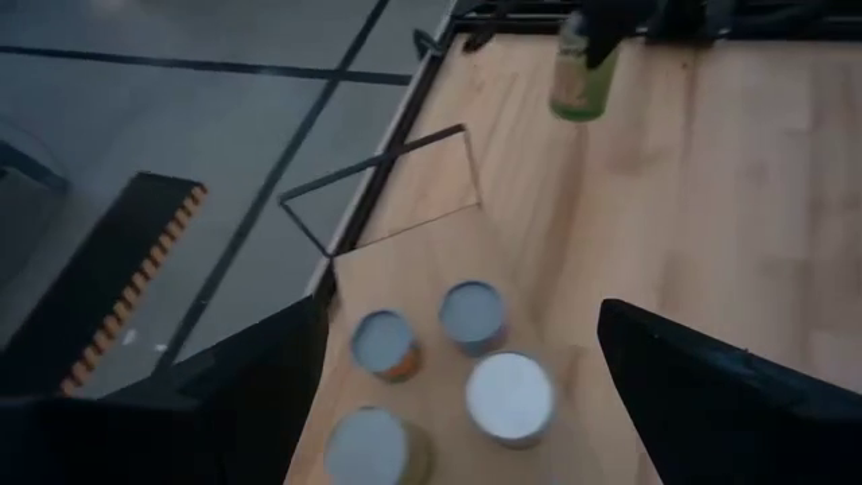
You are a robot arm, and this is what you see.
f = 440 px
(1) How far apart are the jaw tips and the can at 472,309? Say it as you would aloud.
Solution: Thirty-two centimetres.
